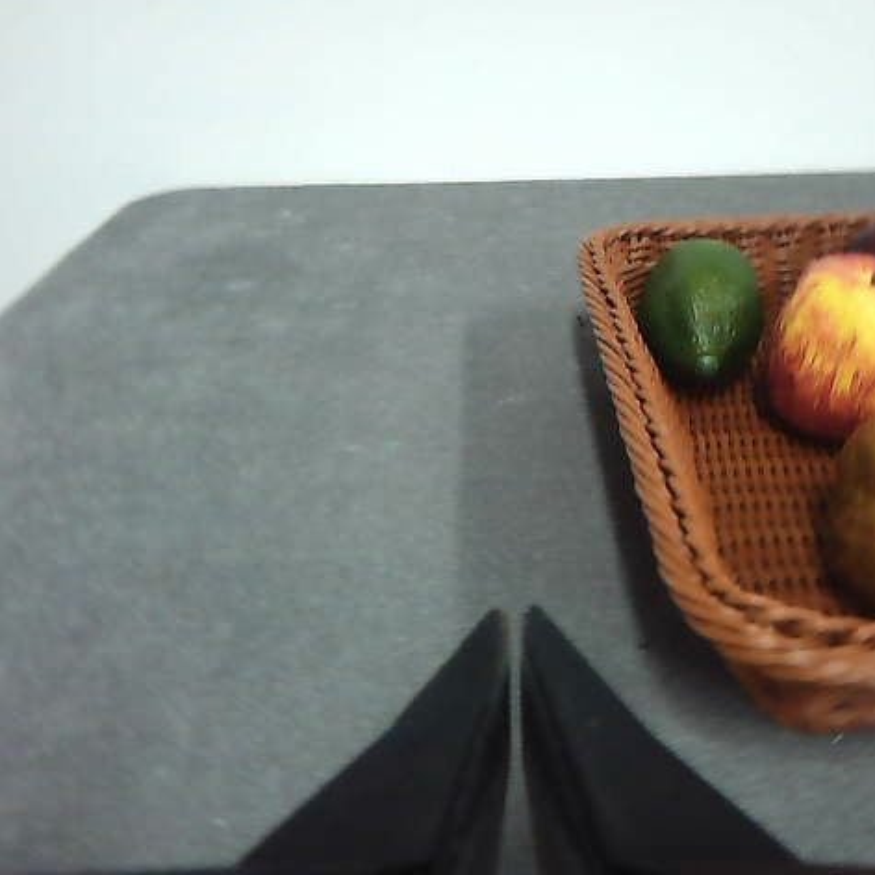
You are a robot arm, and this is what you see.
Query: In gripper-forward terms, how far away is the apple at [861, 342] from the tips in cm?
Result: 20.0
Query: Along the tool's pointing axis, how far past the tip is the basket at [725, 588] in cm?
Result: 7.5
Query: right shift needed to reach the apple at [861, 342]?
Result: yes
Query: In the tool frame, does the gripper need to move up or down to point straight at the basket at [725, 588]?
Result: down
